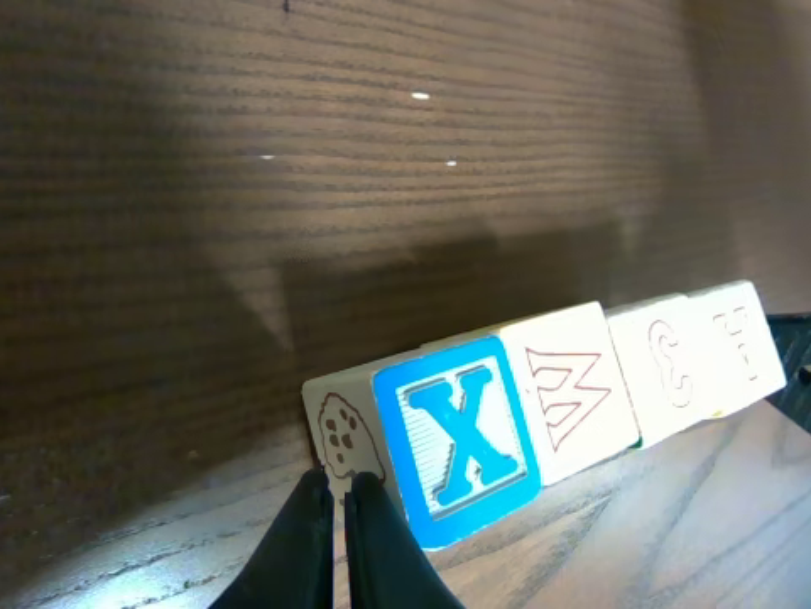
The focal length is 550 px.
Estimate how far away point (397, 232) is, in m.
0.128
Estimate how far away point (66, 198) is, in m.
0.088
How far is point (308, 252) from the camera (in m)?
0.114
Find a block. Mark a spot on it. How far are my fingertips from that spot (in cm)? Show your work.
Where the fingertips would meet: pixel (336, 499), depth ≈ 9.5 cm
Block: pixel (745, 361), depth ≈ 13.6 cm
Forward = object depth - fingertip depth = 13.6 - 9.5 = 4.1 cm
Right of the fingertips ≈ 10.2 cm
Down from the fingertips ≈ -2.0 cm
Straight-line distance = sqrt(forward^2 + right^2 + down^2) = sqrt(4.1^2 + 10.2^2 + (-2.0)^2) = 11.2 cm
